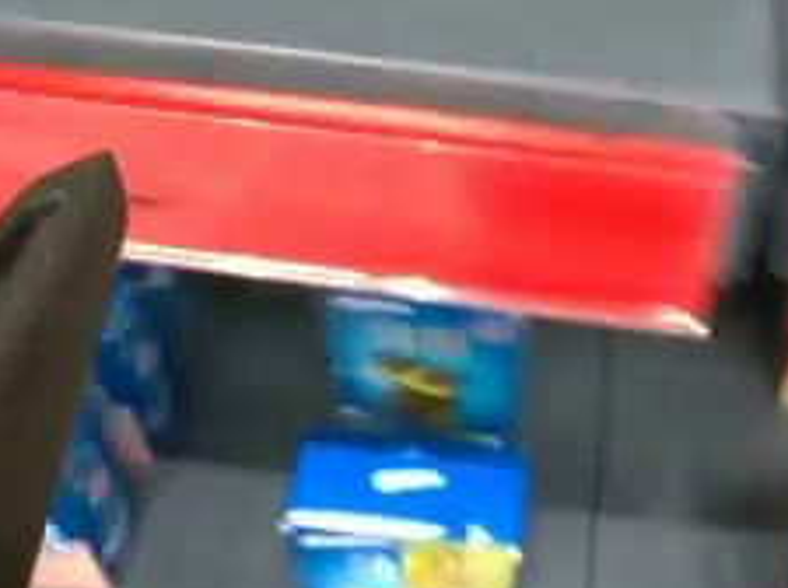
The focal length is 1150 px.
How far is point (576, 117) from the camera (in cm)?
22.4
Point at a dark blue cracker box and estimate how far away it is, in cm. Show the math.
Pixel: (404, 512)
Edges: (286, 520), (518, 552)
Size in pixels = √((518 − 286)² + (552 − 520)²) = 234 px
Physical size ≈ 9.5 cm
Distance from the camera = focal length × physical size / size in pixels = 1150 × 9.5 / 234 = 46.7 cm
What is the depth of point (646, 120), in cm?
22.2
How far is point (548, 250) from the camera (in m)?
0.231
